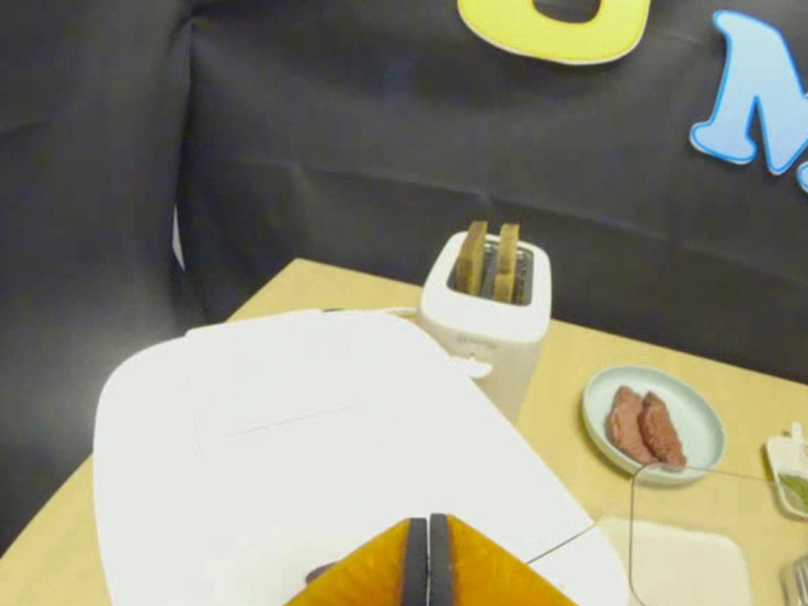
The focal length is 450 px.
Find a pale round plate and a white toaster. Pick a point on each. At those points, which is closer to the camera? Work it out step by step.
Pale round plate: at (694, 417), depth ≈ 55.8 cm
White toaster: at (492, 331), depth ≈ 43.7 cm
Compare the depths: 43.7 < 55.8
Closer to the camera: white toaster
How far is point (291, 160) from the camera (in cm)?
74.9
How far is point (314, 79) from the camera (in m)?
0.66
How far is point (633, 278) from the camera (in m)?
0.72
